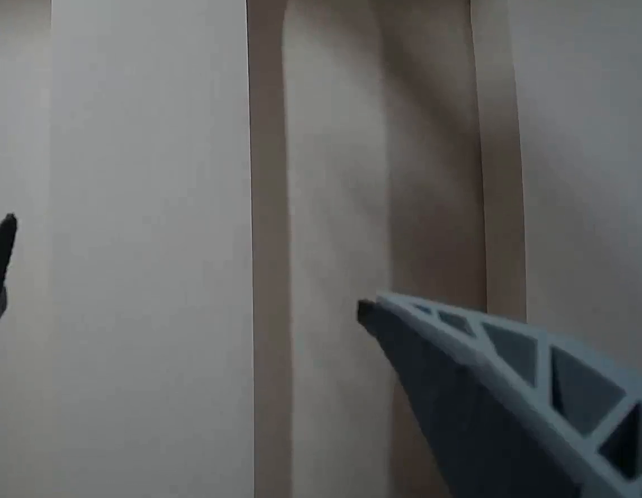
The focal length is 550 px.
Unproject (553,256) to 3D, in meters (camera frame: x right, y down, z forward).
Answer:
(0.674, 0.029, 1.704)

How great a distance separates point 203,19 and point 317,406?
1139mm

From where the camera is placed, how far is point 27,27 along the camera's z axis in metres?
1.295

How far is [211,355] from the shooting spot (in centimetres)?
137.6

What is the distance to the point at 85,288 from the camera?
125.3 cm

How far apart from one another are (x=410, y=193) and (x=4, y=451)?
1.370 metres

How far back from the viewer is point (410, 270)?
1.767 m

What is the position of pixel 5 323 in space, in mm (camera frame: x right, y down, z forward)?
(-815, 225, 1351)

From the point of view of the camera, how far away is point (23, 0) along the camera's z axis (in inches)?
50.52

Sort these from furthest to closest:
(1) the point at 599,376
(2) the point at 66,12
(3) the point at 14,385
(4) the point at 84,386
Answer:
(3) the point at 14,385, (4) the point at 84,386, (2) the point at 66,12, (1) the point at 599,376

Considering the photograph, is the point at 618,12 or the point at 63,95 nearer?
the point at 63,95

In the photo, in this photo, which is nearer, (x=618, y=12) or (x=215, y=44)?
(x=215, y=44)

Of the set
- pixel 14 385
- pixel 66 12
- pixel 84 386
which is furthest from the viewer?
pixel 14 385

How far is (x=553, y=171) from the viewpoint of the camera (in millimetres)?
1690

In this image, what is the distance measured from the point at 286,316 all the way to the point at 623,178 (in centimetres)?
112.4

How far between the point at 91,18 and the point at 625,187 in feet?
5.444

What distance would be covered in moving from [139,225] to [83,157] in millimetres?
214

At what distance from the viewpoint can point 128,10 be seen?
1224 millimetres

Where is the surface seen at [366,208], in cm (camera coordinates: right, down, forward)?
(14.3, -11.2, 170.3)

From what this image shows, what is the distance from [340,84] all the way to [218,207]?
0.583 metres

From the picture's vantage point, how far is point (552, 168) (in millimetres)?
1689

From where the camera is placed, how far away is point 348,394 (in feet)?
5.668

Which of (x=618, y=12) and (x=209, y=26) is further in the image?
(x=618, y=12)
